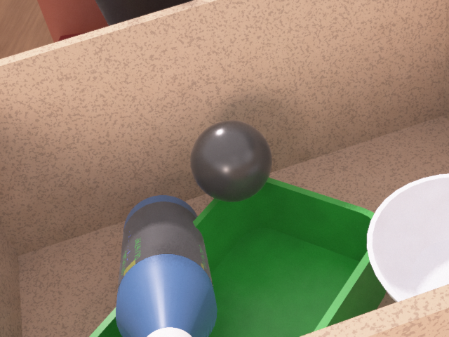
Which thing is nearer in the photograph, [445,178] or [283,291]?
[445,178]

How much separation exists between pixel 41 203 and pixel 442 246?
11.82 inches

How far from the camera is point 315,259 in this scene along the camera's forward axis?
19.55 inches

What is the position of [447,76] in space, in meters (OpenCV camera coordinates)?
(0.184, -0.076, 0.563)

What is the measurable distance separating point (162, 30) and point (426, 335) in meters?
0.294

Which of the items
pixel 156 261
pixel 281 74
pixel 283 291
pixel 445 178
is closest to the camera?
pixel 156 261

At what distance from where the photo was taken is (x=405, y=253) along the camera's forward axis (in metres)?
0.424

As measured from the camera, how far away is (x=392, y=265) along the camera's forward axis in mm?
412

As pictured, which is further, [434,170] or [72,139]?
[434,170]

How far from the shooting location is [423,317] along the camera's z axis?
0.252 m

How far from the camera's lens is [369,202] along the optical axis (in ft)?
1.751

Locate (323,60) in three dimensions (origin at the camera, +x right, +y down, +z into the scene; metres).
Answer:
(0.076, -0.083, 0.527)

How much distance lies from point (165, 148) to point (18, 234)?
0.138 m

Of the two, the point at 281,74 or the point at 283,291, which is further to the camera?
the point at 281,74

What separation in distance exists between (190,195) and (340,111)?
142 millimetres

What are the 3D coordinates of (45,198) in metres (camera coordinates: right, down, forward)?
(-0.139, 0.023, 0.534)

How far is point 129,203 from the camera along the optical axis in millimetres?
560

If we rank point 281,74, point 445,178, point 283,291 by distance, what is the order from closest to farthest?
point 445,178 < point 283,291 < point 281,74

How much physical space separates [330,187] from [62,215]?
0.712 feet

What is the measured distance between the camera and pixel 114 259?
0.539 meters

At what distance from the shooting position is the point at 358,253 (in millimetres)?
482

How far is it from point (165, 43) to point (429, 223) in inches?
8.52

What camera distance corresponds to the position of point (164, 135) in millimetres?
529
